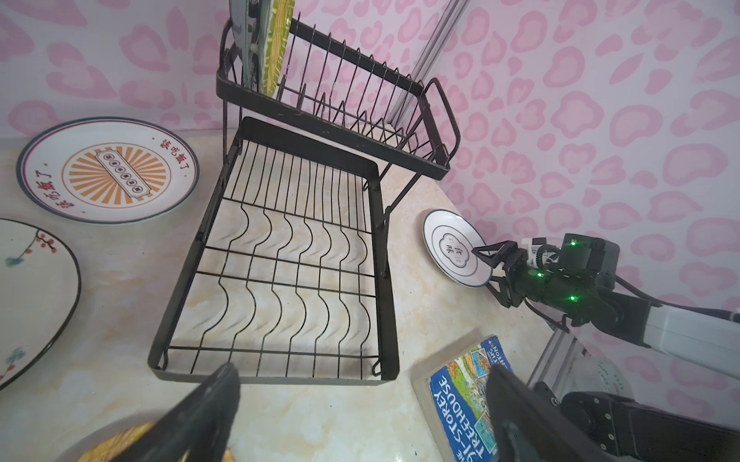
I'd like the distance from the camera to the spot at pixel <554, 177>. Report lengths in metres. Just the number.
0.61
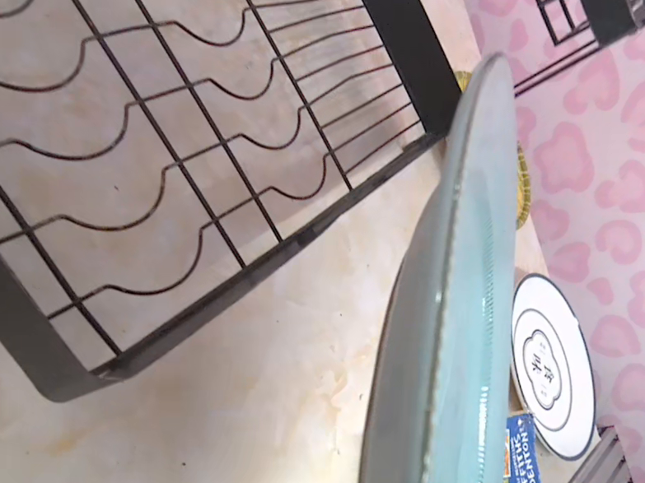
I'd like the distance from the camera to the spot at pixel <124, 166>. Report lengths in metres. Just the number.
0.31
